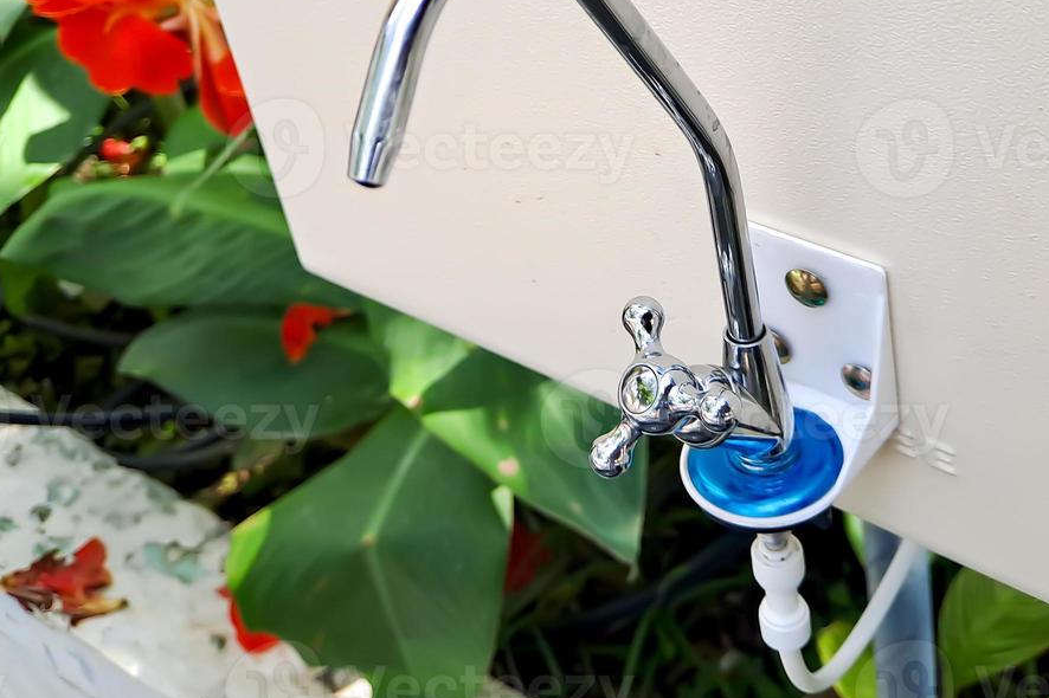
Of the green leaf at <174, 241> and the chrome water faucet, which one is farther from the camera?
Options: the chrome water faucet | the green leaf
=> the green leaf
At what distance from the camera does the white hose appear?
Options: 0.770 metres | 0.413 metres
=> 0.770 metres
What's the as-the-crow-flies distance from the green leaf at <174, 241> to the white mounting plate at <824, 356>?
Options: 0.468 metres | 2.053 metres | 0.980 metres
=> 0.468 metres
